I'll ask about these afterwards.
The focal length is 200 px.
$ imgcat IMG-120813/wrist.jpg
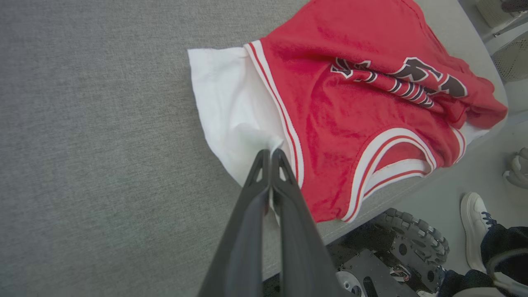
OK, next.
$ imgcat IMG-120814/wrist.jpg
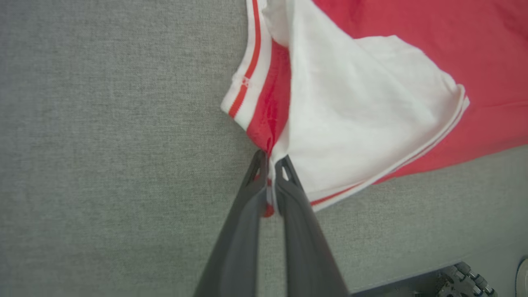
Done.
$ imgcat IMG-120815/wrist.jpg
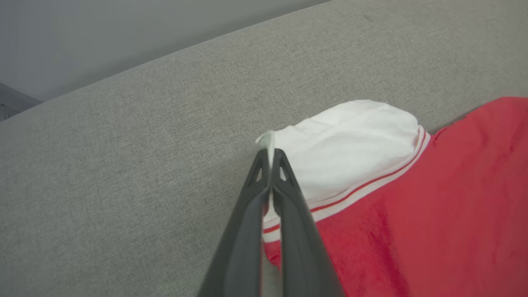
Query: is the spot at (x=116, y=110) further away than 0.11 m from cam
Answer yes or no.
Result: yes
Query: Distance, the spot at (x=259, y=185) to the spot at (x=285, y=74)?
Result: about 0.173 m
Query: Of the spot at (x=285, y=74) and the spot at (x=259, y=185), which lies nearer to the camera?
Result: the spot at (x=259, y=185)
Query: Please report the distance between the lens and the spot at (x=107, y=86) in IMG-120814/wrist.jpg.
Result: about 0.119 m
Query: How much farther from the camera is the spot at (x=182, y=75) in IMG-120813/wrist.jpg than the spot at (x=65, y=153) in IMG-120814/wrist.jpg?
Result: 0.048 m
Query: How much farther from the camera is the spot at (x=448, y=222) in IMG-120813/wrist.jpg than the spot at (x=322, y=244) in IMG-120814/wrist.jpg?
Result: 0.688 m
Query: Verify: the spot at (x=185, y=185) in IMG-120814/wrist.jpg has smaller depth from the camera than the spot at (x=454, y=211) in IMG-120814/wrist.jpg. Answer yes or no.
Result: yes
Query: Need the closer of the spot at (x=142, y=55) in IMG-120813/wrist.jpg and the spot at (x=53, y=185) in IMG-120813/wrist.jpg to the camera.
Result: the spot at (x=53, y=185) in IMG-120813/wrist.jpg
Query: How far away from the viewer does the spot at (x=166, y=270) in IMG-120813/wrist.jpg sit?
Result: about 0.140 m
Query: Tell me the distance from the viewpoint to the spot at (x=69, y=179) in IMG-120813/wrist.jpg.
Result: about 0.124 m
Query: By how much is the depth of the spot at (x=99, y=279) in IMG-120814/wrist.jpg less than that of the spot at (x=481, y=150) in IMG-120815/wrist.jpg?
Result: 0.090 m
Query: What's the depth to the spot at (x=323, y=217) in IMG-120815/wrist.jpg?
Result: about 0.173 m
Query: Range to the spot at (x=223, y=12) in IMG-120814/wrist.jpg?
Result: about 0.136 m
